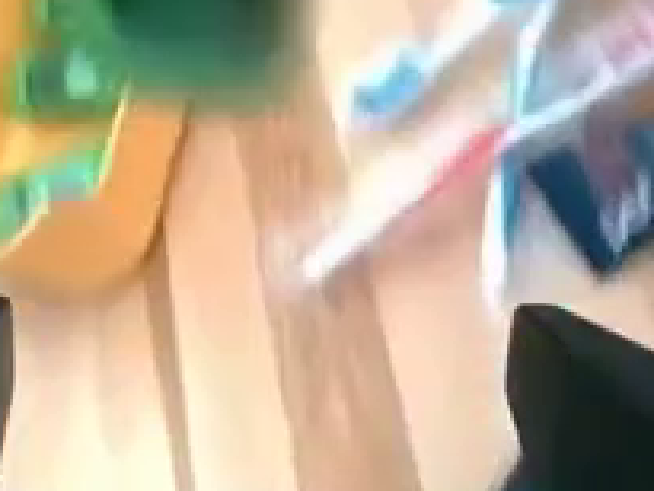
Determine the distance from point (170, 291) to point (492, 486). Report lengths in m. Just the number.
0.163
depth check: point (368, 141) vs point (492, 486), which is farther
point (368, 141)
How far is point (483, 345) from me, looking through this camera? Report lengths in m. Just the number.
0.363
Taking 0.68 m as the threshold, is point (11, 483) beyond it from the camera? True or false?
False
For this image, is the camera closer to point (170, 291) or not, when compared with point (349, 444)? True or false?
False
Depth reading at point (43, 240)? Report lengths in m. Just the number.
0.407
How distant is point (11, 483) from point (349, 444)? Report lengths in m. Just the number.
0.168
